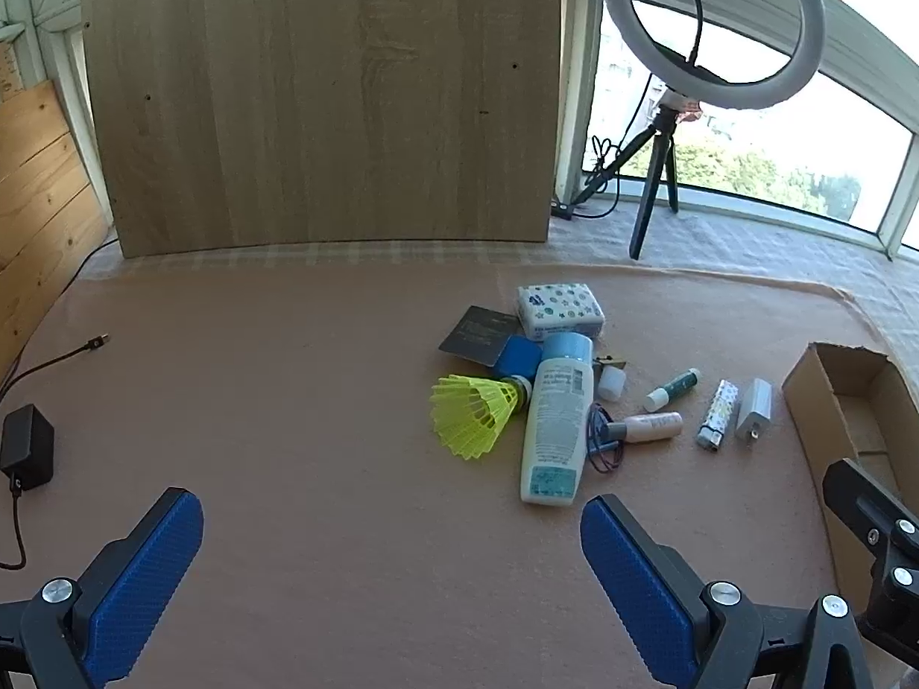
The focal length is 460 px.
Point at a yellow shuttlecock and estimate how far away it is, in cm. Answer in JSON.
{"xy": [470, 409], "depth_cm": 31.9}
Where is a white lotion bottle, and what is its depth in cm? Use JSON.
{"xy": [557, 419], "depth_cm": 31.4}
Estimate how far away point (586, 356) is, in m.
0.346
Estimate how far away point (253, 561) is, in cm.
27.7
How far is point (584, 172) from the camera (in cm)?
54.4
